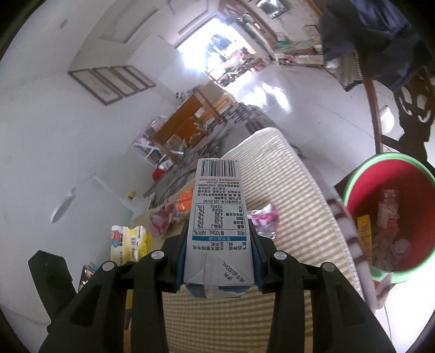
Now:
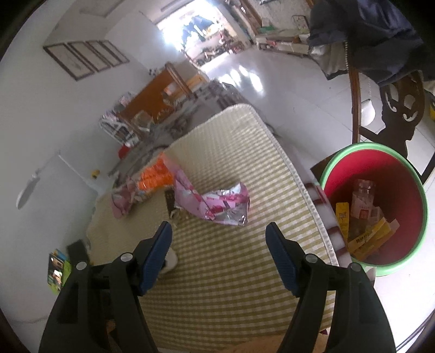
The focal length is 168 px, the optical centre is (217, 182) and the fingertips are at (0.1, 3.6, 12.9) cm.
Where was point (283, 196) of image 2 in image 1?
[308, 213]
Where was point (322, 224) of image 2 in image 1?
[342, 236]
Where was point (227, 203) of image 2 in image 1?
[259, 221]
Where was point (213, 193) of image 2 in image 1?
[247, 213]
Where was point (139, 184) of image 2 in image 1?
[177, 205]
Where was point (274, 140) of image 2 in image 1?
[299, 161]
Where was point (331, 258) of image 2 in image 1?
[348, 266]
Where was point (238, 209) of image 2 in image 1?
[269, 226]
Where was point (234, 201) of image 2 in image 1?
[265, 219]
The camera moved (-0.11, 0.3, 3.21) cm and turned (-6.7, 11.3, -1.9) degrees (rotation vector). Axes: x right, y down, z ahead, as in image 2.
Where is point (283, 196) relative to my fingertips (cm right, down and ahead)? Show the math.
In image 1: (308, 213)
Lens distortion: too large to triangulate
Estimated depth: about 21.3 cm
Right of the camera: about 8.8 cm
Down from the camera: about 1.9 cm
Offset = (right, down, depth) - fingertips = (8.8, 1.9, 21.3) - (0.1, 3.6, 12.9) = (8.7, -1.7, 8.4) cm
Between the fingers? no
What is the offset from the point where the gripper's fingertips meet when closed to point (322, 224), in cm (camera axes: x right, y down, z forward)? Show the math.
In image 1: (342, 236)
Lens distortion: too large to triangulate
Estimated depth: about 15.8 cm
Right of the camera: about 11.9 cm
Down from the camera: about 4.7 cm
Offset = (right, down, depth) - fingertips = (11.9, 4.7, 15.8) - (0.1, 3.6, 12.9) = (11.8, 1.1, 2.9) cm
Between the fingers? no
